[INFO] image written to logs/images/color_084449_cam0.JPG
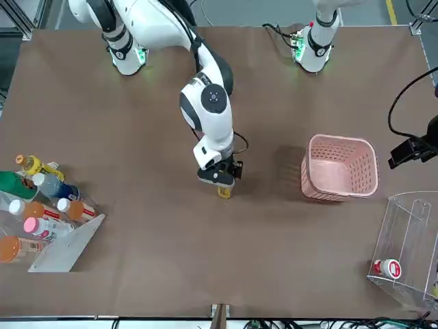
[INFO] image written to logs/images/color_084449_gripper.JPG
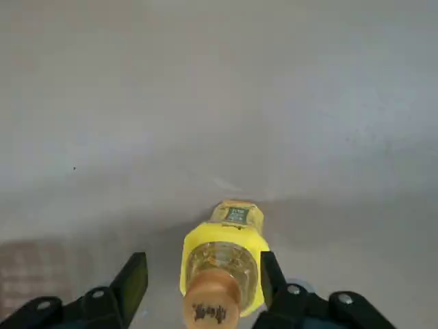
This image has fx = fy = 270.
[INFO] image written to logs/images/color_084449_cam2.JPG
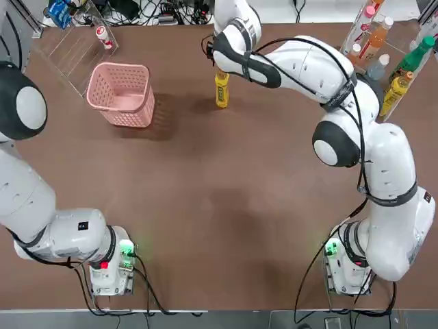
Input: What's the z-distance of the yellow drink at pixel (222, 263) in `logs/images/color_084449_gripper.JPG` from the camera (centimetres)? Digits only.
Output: 16
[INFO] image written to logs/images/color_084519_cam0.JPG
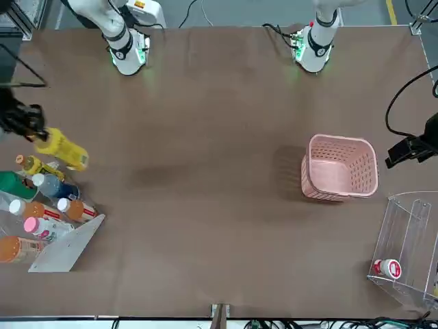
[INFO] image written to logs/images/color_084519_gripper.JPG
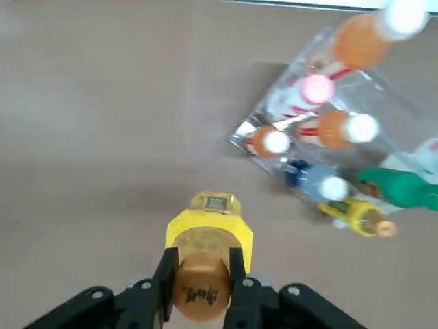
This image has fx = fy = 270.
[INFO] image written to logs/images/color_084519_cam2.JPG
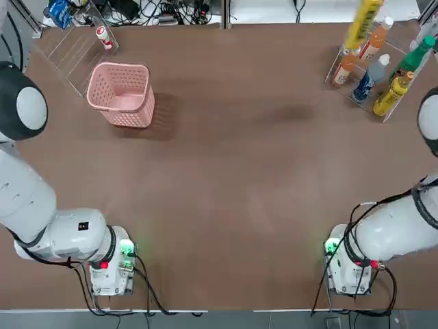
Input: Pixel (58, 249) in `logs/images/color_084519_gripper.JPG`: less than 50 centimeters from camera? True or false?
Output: False.
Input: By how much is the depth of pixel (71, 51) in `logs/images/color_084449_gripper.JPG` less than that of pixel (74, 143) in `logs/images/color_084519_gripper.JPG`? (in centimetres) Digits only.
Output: 26
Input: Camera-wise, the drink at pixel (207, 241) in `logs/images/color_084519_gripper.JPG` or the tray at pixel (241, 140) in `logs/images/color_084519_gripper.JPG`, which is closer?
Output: drink
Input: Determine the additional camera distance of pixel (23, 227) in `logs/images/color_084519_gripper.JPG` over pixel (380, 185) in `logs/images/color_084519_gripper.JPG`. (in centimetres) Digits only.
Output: 17
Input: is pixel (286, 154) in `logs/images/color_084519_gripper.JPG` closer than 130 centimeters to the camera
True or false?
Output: True.
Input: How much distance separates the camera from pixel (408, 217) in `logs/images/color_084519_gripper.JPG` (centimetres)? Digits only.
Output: 68
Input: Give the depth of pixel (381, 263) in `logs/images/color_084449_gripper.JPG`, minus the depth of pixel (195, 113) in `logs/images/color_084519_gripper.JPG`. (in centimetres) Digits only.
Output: -32
